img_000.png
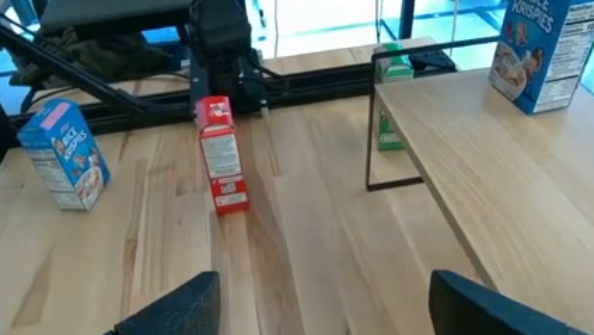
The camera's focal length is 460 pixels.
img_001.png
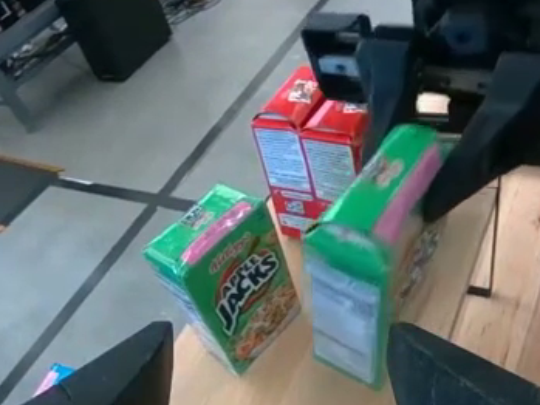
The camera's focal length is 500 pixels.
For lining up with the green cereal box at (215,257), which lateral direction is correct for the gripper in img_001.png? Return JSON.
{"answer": "left"}
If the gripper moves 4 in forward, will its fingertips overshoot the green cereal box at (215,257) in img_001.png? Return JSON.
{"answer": false}
